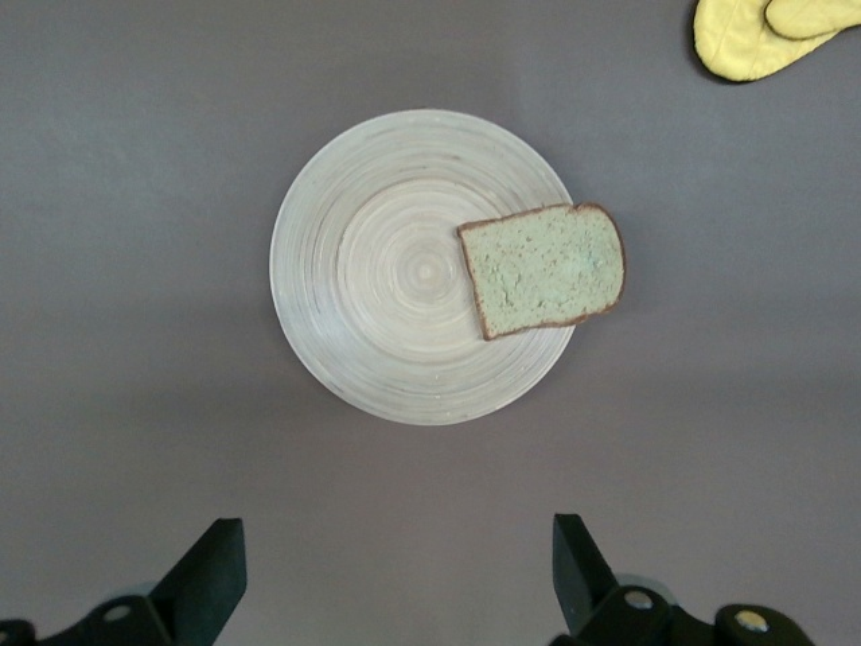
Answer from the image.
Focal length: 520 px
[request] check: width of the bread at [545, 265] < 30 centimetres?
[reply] yep
